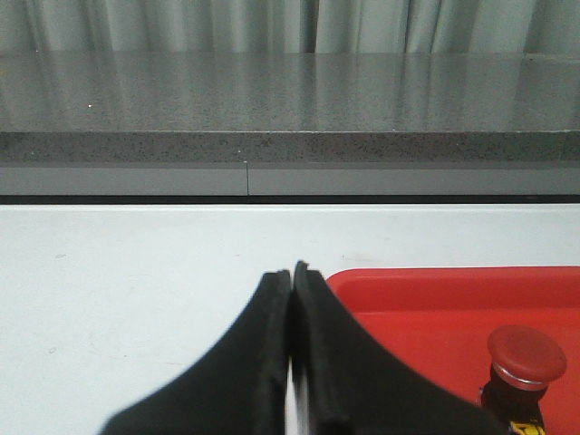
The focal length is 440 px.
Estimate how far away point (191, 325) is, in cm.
36.8
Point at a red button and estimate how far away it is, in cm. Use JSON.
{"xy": [528, 358], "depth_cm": 23.4}
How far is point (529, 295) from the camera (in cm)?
37.9
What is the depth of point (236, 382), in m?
0.068
